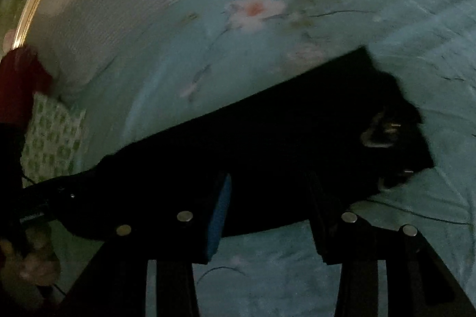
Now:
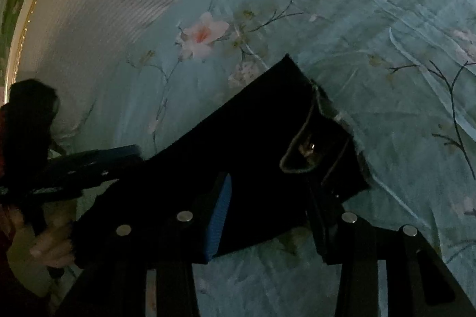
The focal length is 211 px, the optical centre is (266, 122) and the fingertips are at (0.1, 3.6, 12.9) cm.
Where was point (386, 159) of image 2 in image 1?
[440, 147]
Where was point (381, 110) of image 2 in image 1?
[436, 109]
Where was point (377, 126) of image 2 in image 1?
[433, 120]
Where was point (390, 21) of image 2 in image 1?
[443, 39]
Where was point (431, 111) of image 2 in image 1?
[472, 117]
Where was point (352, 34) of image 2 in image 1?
[411, 41]
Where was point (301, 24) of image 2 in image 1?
[366, 21]
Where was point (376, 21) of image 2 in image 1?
[432, 37]
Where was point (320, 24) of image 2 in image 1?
[383, 26]
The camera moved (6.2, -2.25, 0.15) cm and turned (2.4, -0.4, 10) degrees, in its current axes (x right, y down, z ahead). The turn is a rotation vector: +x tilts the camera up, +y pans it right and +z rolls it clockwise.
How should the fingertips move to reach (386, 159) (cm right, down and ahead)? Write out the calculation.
Same point in image 1: (440, 147)
Lens distortion: too large to triangulate
Estimated depth ~ 14.3 cm
Right of the camera ~ 9.3 cm
Down from the camera ~ 2.8 cm
From the fingertips = (right, down, depth) - fingertips = (9.3, 2.8, 14.3) - (0.1, 3.6, 12.9) = (9.2, -0.8, 1.4) cm
Would the fingertips close on that exact spot? no
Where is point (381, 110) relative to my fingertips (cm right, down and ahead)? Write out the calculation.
Same point in image 1: (436, 109)
Lens distortion: too large to triangulate
Estimated depth ~ 15.4 cm
Right of the camera ~ 9.4 cm
Down from the camera ~ -1.0 cm
From the fingertips = (right, down, depth) - fingertips = (9.4, -1.0, 15.4) - (0.1, 3.6, 12.9) = (9.3, -4.6, 2.5) cm
Would the fingertips close on that exact spot? no
